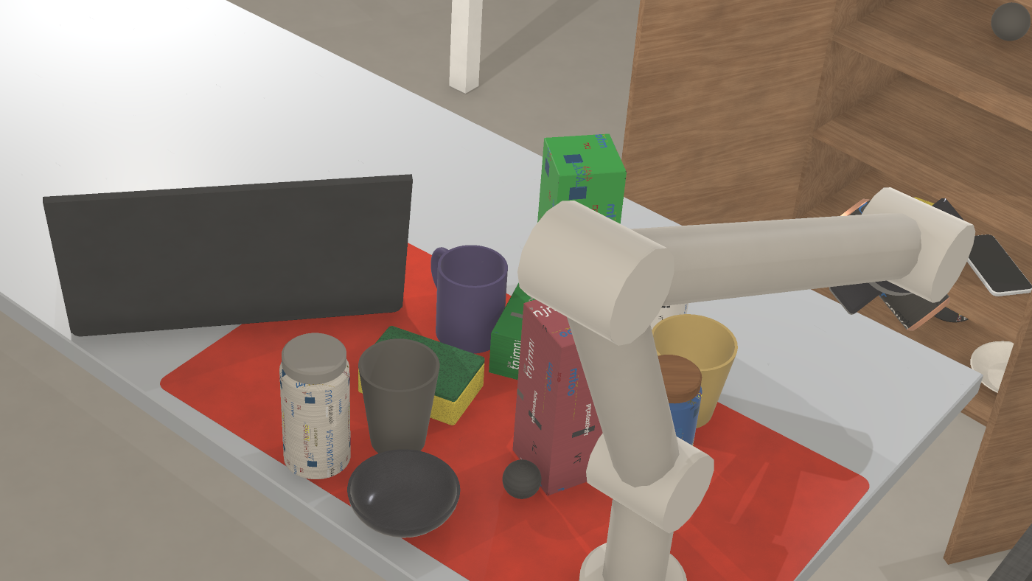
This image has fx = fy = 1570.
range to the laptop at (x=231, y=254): 1.59 metres
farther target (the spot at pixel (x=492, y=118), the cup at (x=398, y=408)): the spot at pixel (x=492, y=118)
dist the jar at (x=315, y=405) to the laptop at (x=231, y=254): 0.23 metres
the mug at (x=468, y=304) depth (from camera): 1.63 metres
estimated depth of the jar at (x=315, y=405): 1.45 metres
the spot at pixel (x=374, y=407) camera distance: 1.50 metres
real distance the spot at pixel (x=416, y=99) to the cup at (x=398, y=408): 0.69 metres
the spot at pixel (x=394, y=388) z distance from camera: 1.56 metres
